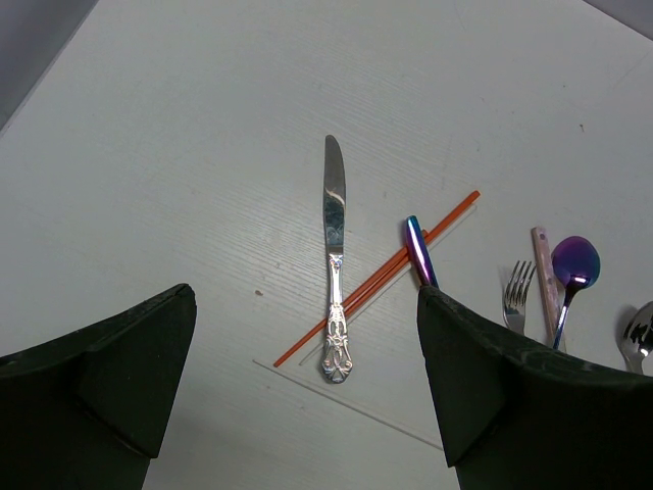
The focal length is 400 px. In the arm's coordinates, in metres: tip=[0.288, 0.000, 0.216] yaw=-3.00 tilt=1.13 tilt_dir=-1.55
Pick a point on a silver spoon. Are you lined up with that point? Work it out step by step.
Silver spoon: at (636, 346)
Going straight down, the gripper lands at: (258, 322)
Gap right in the picture ~ 0.375 m
Gap up in the picture ~ -0.022 m
Picture right, in the arm's axes = (cos(yaw), sin(yaw)) = (cos(-3.00), sin(-3.00)) = (-0.990, -0.141)
Picture up, in the arm's axes = (-sin(yaw), cos(yaw)) = (0.141, -0.990)
Move = gap right * picture right + gap up * picture up = 0.375 * (-0.990, -0.141) + (-0.022) * (0.141, -0.990) = (-0.374, -0.031) m
Target = tip + move = (0.288, 0.000) + (-0.374, -0.031) = (-0.086, -0.031) m
Distance to move = sqrt((-0.374)**2 + (-0.031)**2) = 0.375 m
Lined up (within 0.02 m)? 0.375 >= 0.02, so no
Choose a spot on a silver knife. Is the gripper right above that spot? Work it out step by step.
Silver knife: at (337, 364)
Going straight down, the gripper lands at: (258, 322)
Gap right in the picture ~ 0.070 m
Gap up in the picture ~ -0.036 m
Picture right, in the arm's axes = (cos(yaw), sin(yaw)) = (cos(-3.00), sin(-3.00)) = (-0.990, -0.141)
Picture up, in the arm's axes = (-sin(yaw), cos(yaw)) = (0.141, -0.990)
Move = gap right * picture right + gap up * picture up = 0.070 * (-0.990, -0.141) + (-0.036) * (0.141, -0.990) = (-0.074, 0.026) m
Target = tip + move = (0.288, 0.000) + (-0.074, 0.026) = (0.214, 0.026) m
Distance to move = sqrt((-0.074)**2 + 0.026**2) = 0.078 m
Lined up (within 0.02 m)? 0.078 >= 0.02, so no
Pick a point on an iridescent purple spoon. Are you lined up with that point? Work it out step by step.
Iridescent purple spoon: at (574, 257)
Going straight down, the gripper lands at: (258, 322)
Gap right in the picture ~ 0.310 m
Gap up in the picture ~ 0.065 m
Picture right, in the arm's axes = (cos(yaw), sin(yaw)) = (cos(-3.00), sin(-3.00)) = (-0.990, -0.141)
Picture up, in the arm's axes = (-sin(yaw), cos(yaw)) = (0.141, -0.990)
Move = gap right * picture right + gap up * picture up = 0.310 * (-0.990, -0.141) + 0.065 * (0.141, -0.990) = (-0.298, -0.108) m
Target = tip + move = (0.288, 0.000) + (-0.298, -0.108) = (-0.010, -0.108) m
Distance to move = sqrt((-0.298)**2 + (-0.108)**2) = 0.317 m
Lined up (within 0.02 m)? 0.317 >= 0.02, so no
